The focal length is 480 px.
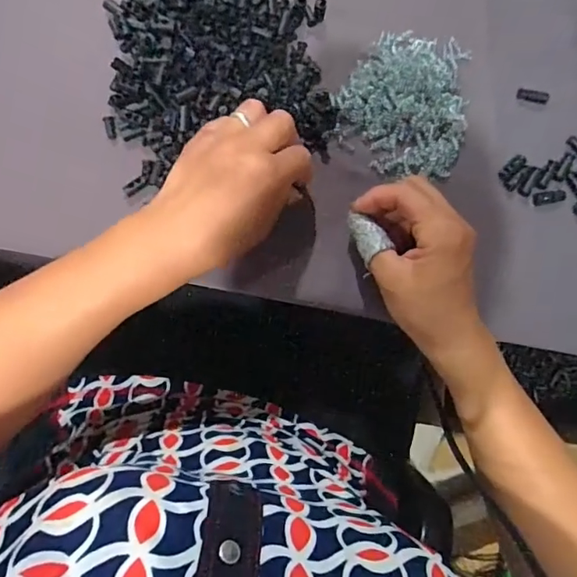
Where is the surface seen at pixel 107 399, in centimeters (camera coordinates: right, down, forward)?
(-16.2, 10.0, 43.6)

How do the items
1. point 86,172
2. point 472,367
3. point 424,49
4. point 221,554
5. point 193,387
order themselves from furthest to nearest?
point 86,172, point 193,387, point 424,49, point 472,367, point 221,554

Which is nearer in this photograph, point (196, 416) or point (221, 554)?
point (221, 554)

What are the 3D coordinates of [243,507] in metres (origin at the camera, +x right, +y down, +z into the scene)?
(-0.024, 0.115, 0.255)

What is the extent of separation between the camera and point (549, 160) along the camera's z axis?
0.402 meters

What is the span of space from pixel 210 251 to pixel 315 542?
0.177 meters

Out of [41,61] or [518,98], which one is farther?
[41,61]

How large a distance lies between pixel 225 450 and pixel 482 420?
0.182 m

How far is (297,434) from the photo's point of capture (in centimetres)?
43.8

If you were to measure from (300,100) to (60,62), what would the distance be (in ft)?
0.904

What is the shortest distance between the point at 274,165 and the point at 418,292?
0.422ft

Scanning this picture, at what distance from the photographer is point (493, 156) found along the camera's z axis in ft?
1.313

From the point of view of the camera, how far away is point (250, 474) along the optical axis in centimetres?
32.6

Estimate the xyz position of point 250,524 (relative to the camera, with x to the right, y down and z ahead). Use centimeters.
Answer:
(-1.9, 12.0, 24.6)

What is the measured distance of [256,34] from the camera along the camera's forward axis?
1.235 ft

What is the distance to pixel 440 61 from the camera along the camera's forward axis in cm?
39.8

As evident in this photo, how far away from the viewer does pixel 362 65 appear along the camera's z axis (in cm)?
39.1

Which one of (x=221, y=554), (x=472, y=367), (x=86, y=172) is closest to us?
(x=221, y=554)

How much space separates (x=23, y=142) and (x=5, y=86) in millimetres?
55

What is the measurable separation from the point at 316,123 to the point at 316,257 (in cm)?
10.8

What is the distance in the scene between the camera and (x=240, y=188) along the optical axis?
11.90 inches

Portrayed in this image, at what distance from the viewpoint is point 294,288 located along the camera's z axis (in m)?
0.381

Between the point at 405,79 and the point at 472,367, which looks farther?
the point at 405,79
